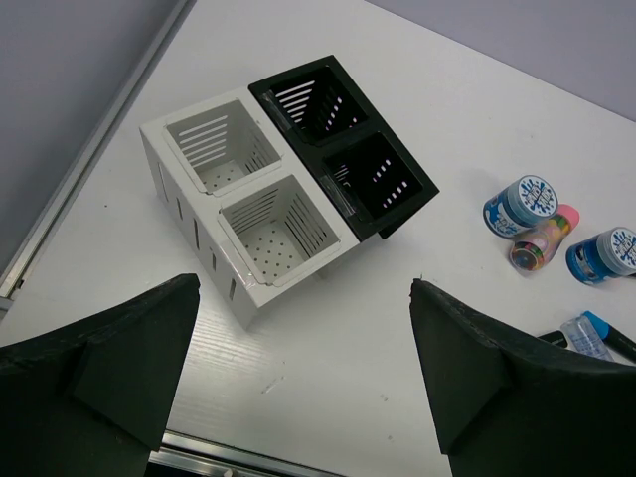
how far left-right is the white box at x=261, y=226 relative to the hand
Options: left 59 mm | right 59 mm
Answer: left 59 mm
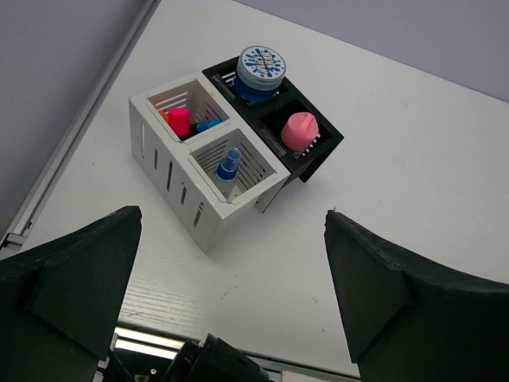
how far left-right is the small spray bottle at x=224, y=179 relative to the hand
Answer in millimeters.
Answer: left 19 mm
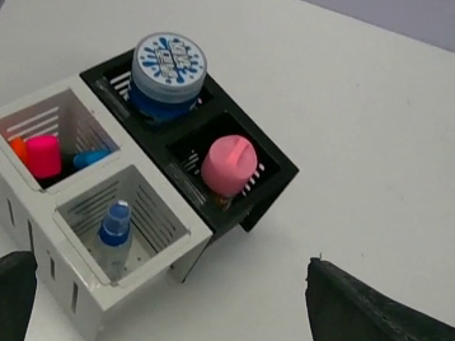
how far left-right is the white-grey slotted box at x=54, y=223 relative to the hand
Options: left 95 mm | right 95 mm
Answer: left 95 mm
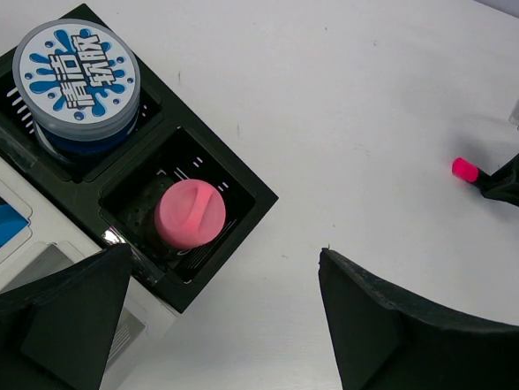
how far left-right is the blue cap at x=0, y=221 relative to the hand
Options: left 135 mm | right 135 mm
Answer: left 135 mm
